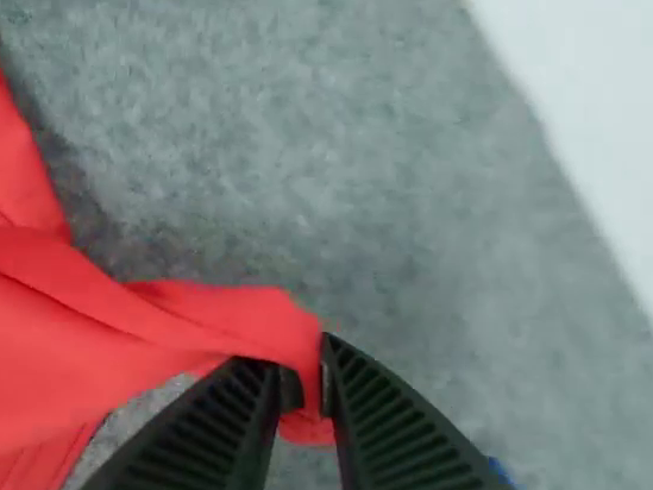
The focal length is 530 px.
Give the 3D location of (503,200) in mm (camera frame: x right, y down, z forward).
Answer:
(120, -30, 361)

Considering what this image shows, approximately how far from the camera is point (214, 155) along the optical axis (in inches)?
10.72

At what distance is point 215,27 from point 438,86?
14.0 cm

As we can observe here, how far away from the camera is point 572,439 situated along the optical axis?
0.395 metres

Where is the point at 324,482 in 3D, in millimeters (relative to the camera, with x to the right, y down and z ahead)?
(-1, 134, 302)

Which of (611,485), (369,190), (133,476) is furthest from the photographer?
(611,485)

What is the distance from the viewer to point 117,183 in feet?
0.827

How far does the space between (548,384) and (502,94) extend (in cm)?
20.9

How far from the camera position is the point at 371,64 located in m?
0.313

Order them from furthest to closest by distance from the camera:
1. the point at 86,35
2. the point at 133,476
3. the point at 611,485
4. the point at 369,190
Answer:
the point at 611,485
the point at 369,190
the point at 86,35
the point at 133,476

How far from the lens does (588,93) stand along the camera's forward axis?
336 mm

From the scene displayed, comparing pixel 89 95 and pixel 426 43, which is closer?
pixel 89 95

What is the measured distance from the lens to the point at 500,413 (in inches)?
14.25

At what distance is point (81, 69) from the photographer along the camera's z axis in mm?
245

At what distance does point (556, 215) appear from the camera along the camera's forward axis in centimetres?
38.3

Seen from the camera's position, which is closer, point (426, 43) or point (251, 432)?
point (251, 432)

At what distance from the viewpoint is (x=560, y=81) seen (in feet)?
1.125

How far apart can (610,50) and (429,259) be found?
0.529ft

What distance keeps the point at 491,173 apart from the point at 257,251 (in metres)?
0.172

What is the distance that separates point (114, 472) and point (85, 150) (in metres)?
0.196

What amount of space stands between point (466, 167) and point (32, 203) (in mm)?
246

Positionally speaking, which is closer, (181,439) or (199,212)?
(181,439)

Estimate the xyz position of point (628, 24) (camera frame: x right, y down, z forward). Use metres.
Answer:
(0.169, -0.123, 0.296)
